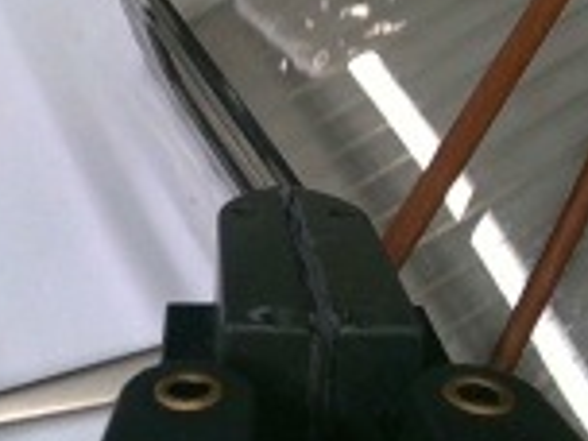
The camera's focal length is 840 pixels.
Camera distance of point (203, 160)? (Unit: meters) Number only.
0.221
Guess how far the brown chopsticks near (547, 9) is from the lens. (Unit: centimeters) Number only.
22.9
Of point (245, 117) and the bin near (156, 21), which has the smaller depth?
point (245, 117)
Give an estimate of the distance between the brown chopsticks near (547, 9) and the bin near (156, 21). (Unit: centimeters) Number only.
11.9
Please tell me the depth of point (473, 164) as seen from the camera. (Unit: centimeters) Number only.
21.5
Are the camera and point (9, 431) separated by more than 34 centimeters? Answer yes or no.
no
